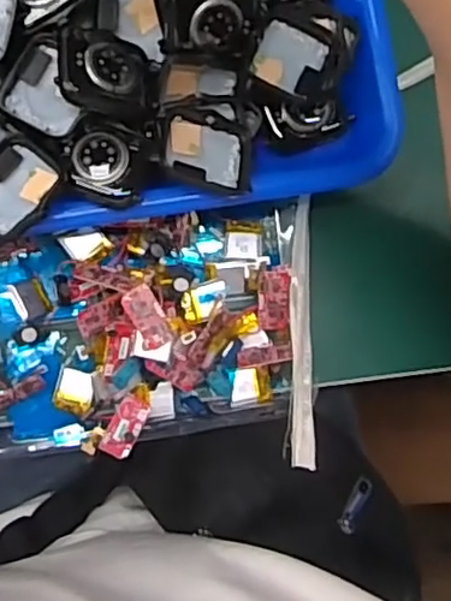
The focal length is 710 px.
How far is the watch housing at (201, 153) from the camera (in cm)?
32.1
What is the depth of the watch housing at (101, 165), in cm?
30.9
